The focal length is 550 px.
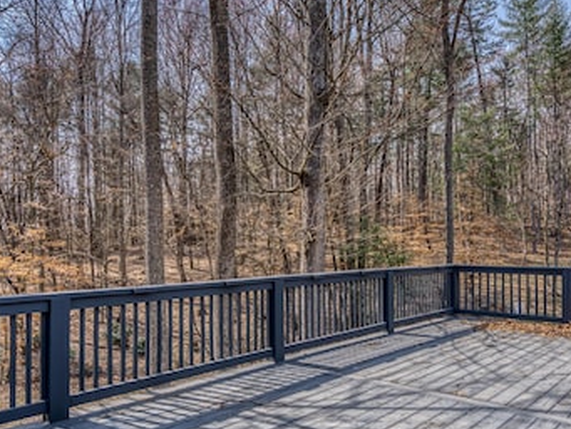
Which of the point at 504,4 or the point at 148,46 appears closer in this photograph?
the point at 148,46

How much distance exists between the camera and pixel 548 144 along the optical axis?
19.1m

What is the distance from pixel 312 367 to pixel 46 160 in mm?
8396

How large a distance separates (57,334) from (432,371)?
3.23 meters

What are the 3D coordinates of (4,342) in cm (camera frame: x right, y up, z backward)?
(-506, -231, -969)

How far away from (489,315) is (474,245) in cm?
818

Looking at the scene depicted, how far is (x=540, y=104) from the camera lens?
19305mm

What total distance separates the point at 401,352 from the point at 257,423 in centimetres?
259

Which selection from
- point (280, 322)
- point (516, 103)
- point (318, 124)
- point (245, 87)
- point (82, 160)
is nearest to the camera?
point (280, 322)

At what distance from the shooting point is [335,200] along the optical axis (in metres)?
10.4

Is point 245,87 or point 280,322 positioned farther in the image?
point 245,87

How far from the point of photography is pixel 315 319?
5729mm

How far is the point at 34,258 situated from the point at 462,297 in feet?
23.5

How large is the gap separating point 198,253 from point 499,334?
37.7ft

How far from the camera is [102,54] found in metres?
13.2

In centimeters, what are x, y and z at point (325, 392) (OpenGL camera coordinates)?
(31, -139, -420)

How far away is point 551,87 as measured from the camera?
1907 centimetres

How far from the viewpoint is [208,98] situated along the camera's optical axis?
10548 millimetres

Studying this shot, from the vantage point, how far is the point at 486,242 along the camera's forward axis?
52.7 ft

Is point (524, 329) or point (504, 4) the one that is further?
point (504, 4)

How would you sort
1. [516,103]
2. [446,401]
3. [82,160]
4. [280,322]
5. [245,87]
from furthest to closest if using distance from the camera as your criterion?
[516,103] > [82,160] > [245,87] > [280,322] > [446,401]

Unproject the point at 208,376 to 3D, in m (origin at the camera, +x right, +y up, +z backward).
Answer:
(-0.68, -1.42, -4.73)

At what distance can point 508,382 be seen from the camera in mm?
4567
